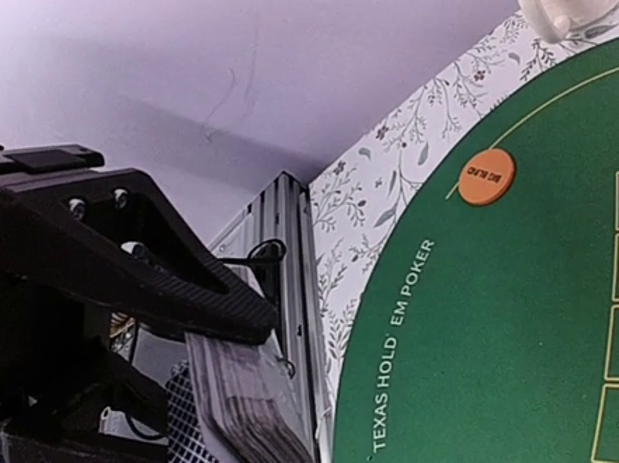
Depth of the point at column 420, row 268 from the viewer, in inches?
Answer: 14.1 in
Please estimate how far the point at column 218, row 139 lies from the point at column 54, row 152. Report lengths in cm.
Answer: 45.9 cm
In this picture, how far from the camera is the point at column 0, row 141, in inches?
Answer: 22.4 in
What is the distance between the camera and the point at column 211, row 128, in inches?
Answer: 23.1 in
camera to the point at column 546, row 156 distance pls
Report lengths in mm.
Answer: 310 mm
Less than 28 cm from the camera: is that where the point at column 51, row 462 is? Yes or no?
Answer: yes
